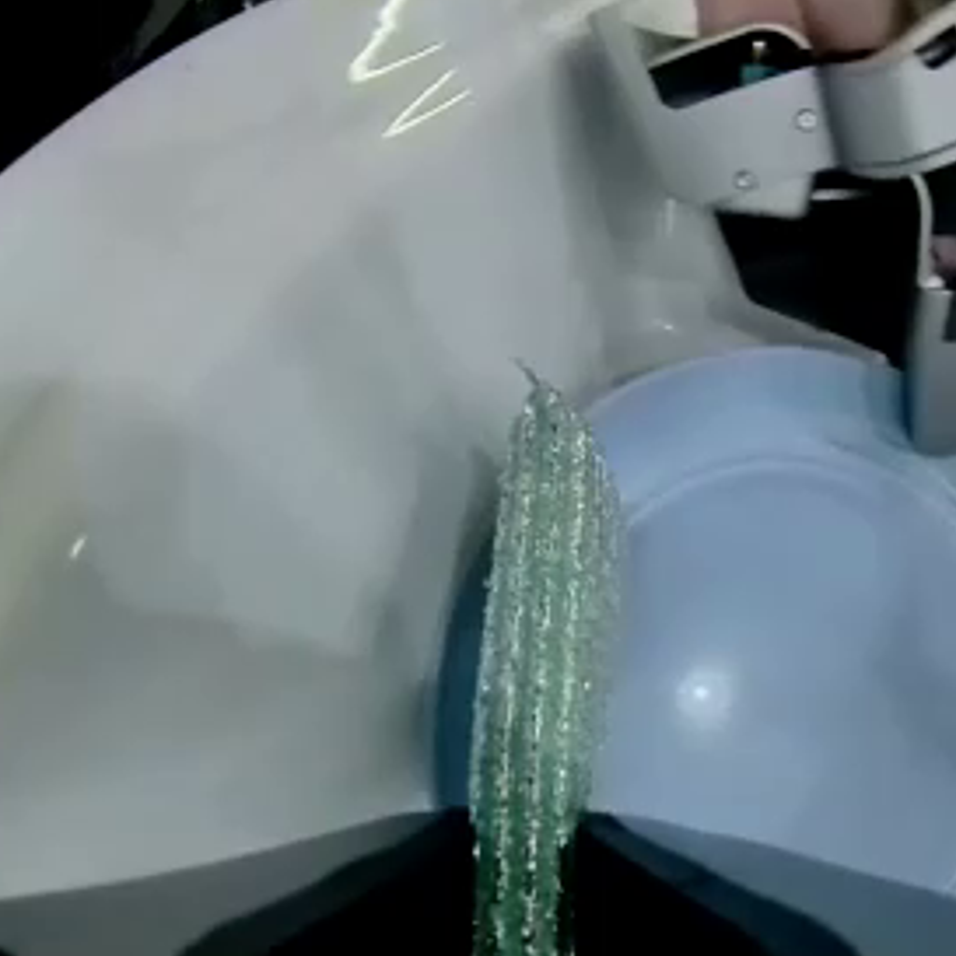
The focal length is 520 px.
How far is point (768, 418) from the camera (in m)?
0.184
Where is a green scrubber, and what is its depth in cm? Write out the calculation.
Pixel: (541, 702)
Endpoints: (473, 702), (601, 717)
Apparent size = sqrt((601 - 473)**2 + (717 - 702)**2) = 129 px
Actual size ~ 2.6 cm
Distance = focal length * actual size / apparent size = 520 * 2.6 / 129 = 10.5 cm
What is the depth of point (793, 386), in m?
0.178
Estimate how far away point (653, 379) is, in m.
0.174
